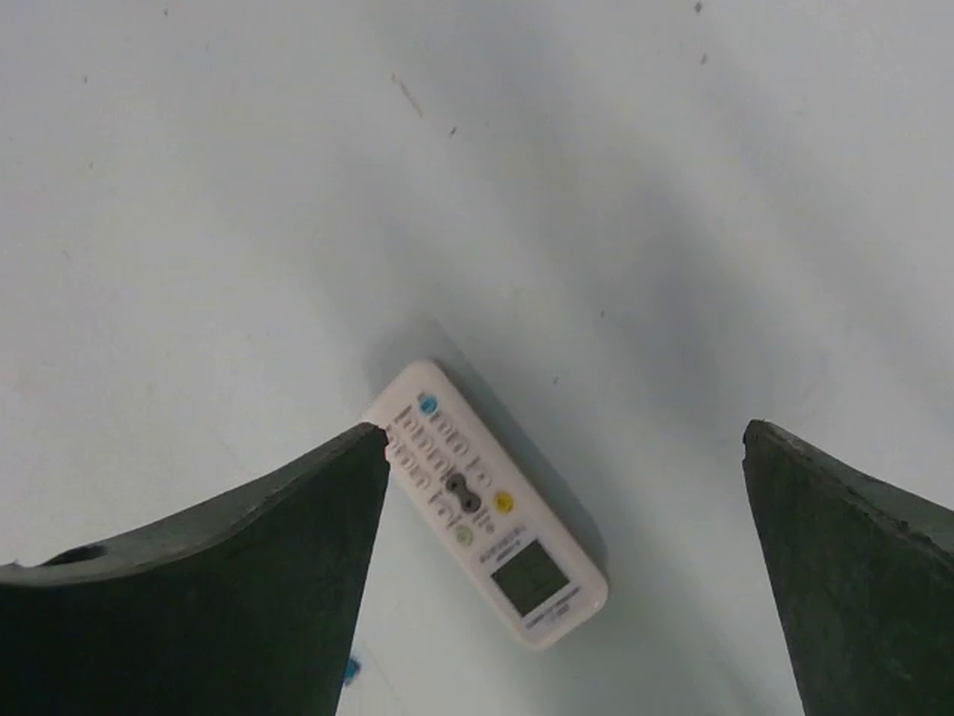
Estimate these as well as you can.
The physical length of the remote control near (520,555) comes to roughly 13 centimetres.
